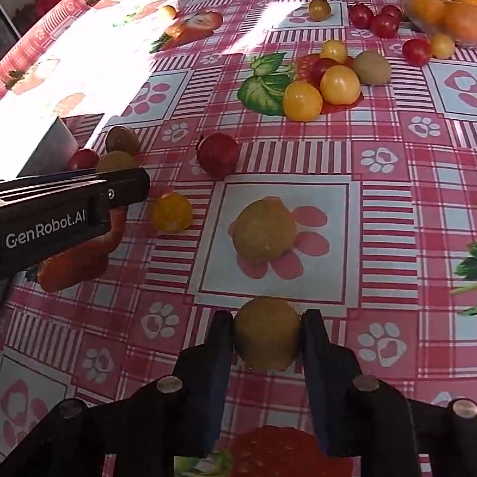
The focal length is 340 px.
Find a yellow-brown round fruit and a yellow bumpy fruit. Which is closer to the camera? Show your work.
Yellow-brown round fruit: pixel (267, 332), depth ≈ 10.8 cm
Yellow bumpy fruit: pixel (264, 228), depth ≈ 13.6 cm
Compare the depths: 10.8 < 13.6
Closer: yellow-brown round fruit
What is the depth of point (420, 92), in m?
0.187
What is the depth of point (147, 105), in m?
0.236
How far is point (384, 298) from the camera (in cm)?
13.1
